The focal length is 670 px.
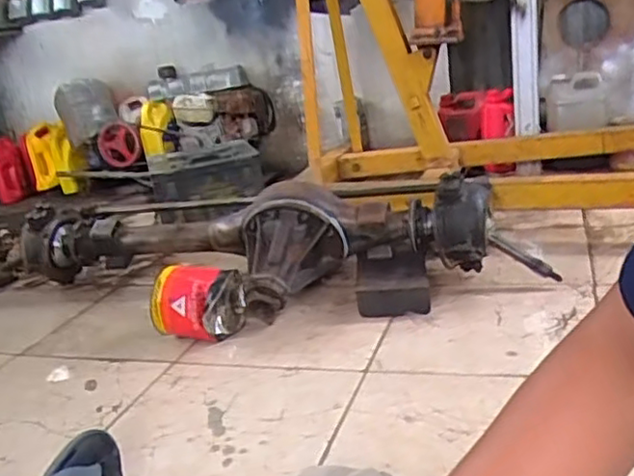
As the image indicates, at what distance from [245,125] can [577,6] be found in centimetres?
124.1

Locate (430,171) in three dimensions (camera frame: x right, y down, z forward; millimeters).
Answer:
(337, -197, 1992)

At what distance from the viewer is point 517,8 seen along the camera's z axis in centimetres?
200.6

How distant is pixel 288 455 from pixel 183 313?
473 mm

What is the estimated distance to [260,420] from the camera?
111.4 cm

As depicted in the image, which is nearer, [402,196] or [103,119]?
[402,196]

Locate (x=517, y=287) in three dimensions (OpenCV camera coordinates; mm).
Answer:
(445, 110, 1480)

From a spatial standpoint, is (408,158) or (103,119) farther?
(103,119)

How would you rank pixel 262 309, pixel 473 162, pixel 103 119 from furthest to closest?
pixel 103 119, pixel 473 162, pixel 262 309

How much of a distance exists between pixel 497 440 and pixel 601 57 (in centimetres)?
222.1

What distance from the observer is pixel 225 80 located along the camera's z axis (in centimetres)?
263.6

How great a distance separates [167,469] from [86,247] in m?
0.837

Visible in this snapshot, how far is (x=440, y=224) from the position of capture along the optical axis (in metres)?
1.416

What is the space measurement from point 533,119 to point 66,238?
4.877ft

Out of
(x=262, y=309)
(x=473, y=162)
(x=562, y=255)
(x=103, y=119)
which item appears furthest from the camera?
(x=103, y=119)

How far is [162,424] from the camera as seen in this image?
3.732 feet

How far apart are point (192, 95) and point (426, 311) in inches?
56.78

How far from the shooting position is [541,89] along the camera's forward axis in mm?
2280

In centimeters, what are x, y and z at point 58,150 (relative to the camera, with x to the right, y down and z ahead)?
(-103.2, -34.8, 266.4)

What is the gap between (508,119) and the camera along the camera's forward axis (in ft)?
7.560

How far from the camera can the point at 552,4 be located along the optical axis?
7.229 ft

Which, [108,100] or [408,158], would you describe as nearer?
[408,158]

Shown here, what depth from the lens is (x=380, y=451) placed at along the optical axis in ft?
3.220
